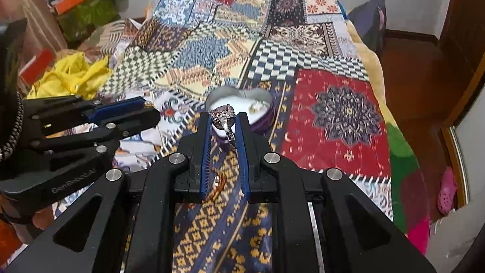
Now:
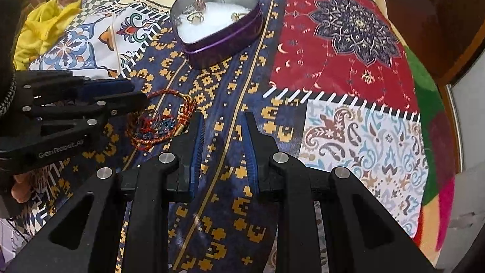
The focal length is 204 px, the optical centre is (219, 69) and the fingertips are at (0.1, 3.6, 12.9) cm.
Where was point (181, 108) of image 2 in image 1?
[216, 179]
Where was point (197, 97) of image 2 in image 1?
[226, 172]
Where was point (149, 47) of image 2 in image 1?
[186, 129]
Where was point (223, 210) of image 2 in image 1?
[243, 244]
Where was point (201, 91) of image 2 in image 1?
[229, 168]
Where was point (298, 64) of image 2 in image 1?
[298, 149]
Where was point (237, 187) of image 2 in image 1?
[253, 230]
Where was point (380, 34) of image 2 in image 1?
[366, 117]
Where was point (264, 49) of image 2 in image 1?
[275, 138]
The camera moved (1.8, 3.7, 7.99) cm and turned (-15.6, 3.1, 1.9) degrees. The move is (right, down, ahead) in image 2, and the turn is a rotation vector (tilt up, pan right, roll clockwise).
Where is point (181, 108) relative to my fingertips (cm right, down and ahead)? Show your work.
In image 1: (216, 179)
Lens distortion: large, but it has little effect on this depth
Without the rotation = (216, 179) rotated by (15.6, -3.1, -1.9) degrees = (208, 115)
Disparity in x = 208 − 181 = 27 px
Pixels from centre = 208 − 219 = -11 px
Depth = (focal length × move right − pixels from centre × move ahead) / disparity = (204 × 1.8 − (-11) × 7.99) / 27 = (367.2 − (-87.89)) / 27 = 455.09 / 27 = 16.9 cm
Right of the camera ≈ -3.2 cm
Down from the camera ≈ 3.4 cm
From the fingertips = (right, down, depth) − fingertips = (-3.2, 3.4, 16.9) − (0.1, 3.6, 12.9) = (-3.3, -0.2, 4.0) cm
Between the fingers? no
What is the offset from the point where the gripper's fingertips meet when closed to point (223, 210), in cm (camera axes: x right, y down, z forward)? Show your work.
In image 1: (243, 244)
Lens distortion: too large to triangulate
Estimated depth ≈ 11.0 cm
Right of the camera ≈ 0.2 cm
Down from the camera ≈ 9.3 cm
From the fingertips = (right, down, depth) − fingertips = (0.2, 9.3, 11.0) − (0.1, 3.6, 12.9) = (0.1, 5.7, -1.9) cm
Between the fingers? no
